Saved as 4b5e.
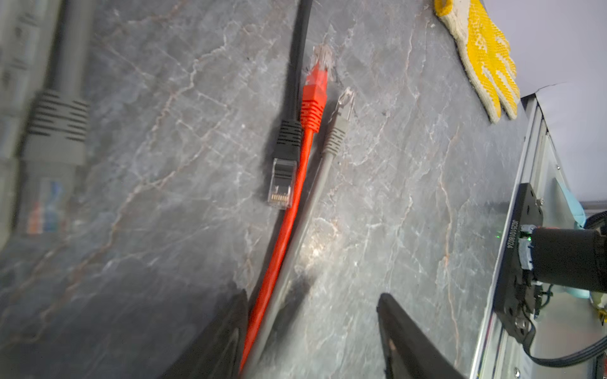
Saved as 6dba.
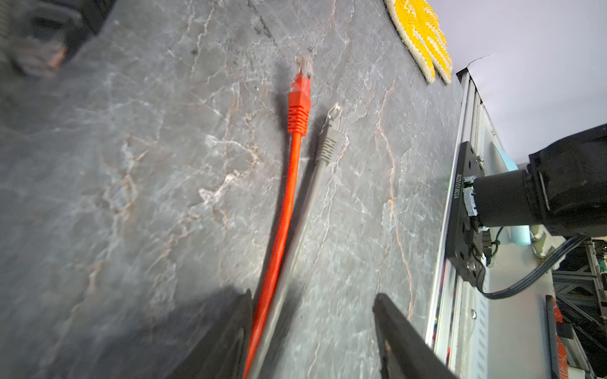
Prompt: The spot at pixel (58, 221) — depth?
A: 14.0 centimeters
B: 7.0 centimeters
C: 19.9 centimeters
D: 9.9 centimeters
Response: B: 7.0 centimeters

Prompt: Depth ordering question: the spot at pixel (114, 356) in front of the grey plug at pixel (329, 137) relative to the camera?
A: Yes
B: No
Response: A: Yes

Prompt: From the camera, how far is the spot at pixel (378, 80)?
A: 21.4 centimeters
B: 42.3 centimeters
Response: A: 21.4 centimeters

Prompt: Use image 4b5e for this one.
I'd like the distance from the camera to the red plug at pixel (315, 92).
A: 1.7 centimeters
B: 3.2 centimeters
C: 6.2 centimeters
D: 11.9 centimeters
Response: D: 11.9 centimeters

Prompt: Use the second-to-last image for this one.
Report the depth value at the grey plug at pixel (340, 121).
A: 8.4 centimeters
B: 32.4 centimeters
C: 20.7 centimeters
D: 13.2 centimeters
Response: D: 13.2 centimeters

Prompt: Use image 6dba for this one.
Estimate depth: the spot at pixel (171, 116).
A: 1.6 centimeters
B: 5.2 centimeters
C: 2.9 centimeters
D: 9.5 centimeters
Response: D: 9.5 centimeters

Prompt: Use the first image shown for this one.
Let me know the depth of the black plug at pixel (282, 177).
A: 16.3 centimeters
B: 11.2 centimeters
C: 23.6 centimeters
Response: B: 11.2 centimeters

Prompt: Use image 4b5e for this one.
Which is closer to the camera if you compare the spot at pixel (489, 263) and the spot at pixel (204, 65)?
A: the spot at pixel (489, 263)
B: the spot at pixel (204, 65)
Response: B: the spot at pixel (204, 65)

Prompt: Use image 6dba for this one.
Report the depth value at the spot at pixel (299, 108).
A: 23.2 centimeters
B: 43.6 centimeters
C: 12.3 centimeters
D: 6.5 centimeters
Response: C: 12.3 centimeters

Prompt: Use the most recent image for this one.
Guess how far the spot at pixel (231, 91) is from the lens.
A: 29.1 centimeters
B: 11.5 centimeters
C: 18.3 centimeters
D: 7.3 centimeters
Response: B: 11.5 centimeters

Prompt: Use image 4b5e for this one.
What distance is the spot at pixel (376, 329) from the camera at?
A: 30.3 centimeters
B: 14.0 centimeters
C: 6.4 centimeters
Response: B: 14.0 centimeters

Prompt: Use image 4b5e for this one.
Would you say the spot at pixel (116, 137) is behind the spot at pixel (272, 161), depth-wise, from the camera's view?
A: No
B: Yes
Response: A: No

